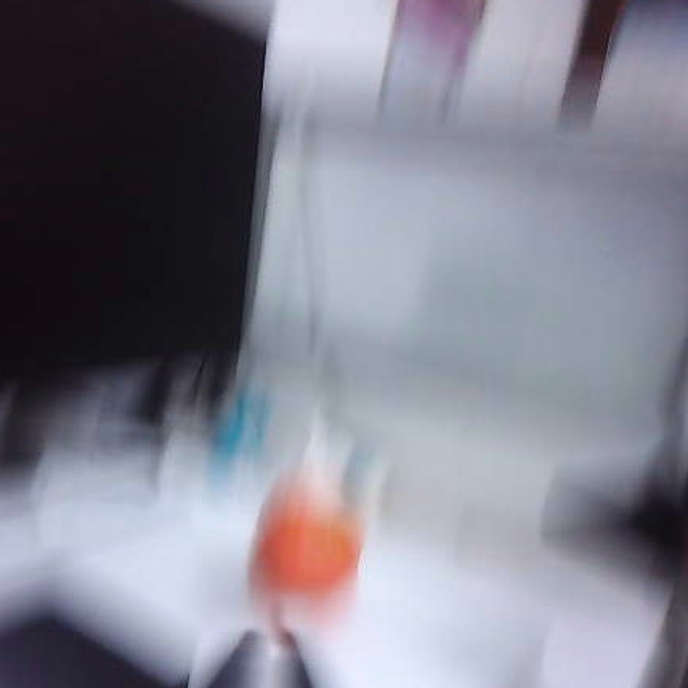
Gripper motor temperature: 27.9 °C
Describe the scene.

This is a very blurred view of what looks like a white surface with a rounded orange object near the bottom, just beyond a dark gripper tip. A large dark panel fills the upper left, and a pale grey panel stands behind the surface. A small teal item and other indistinct dark shapes are also visible.

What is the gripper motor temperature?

The gripper motor temperature is 27.9 °C.

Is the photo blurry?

Yes, very blurry.

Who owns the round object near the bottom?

Can't tell from the photo.

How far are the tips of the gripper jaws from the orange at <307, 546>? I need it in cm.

39.2

